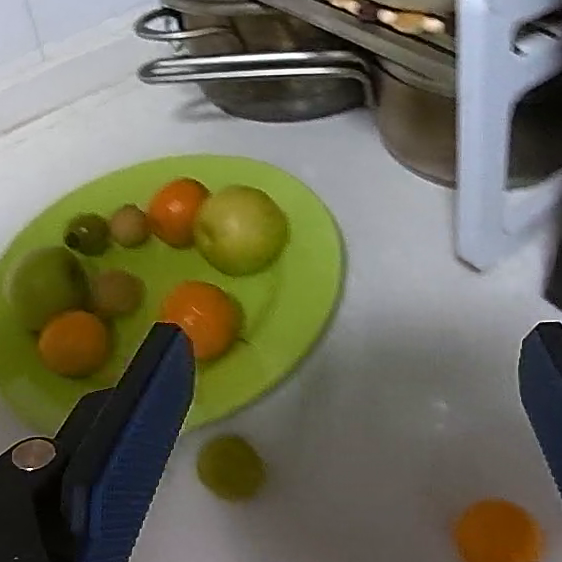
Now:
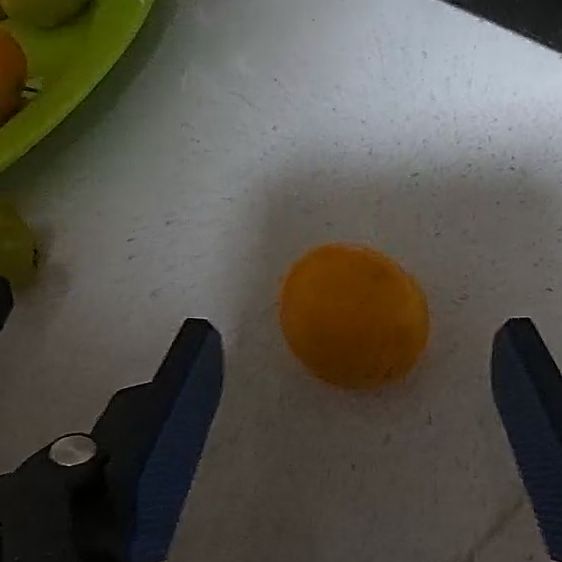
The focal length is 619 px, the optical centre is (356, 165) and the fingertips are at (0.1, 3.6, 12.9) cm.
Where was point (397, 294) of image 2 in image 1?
[525, 527]
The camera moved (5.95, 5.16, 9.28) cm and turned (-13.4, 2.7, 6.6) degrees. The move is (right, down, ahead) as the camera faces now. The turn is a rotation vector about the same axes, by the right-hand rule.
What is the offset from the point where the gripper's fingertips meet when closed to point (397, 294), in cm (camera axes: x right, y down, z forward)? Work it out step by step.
Same point in image 1: (525, 527)
Lens distortion: too large to triangulate
Depth by eye ≈ 12.9 cm
Right of the camera = (x - centre x) · depth / focal length = (397 - 356) · 12.9 / 619 = 0.9 cm
Down from the camera = (y - centre y) · depth / focal length = (294 - 165) · 12.9 / 619 = 2.7 cm
Offset = (right, down, depth) - fingertips = (0.9, 2.7, 12.9) - (0.1, 3.6, 12.9) = (0.8, -0.9, 0.0) cm
Would the fingertips close on that exact spot? yes
